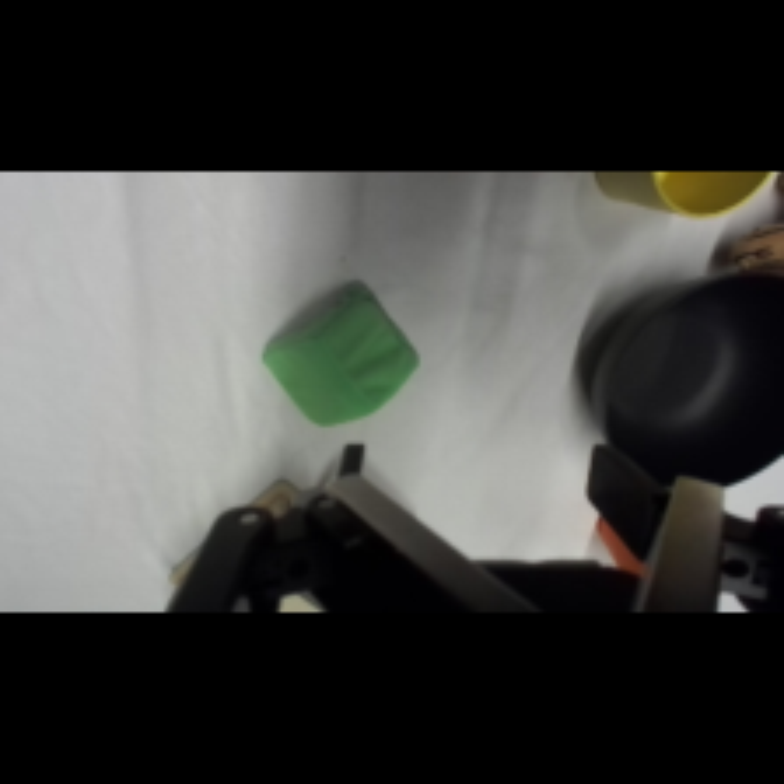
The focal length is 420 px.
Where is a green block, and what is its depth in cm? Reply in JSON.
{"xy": [341, 355], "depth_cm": 29.8}
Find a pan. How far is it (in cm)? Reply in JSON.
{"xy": [687, 376], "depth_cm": 37.4}
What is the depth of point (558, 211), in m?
0.320
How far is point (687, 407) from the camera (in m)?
0.382
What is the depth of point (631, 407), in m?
0.381
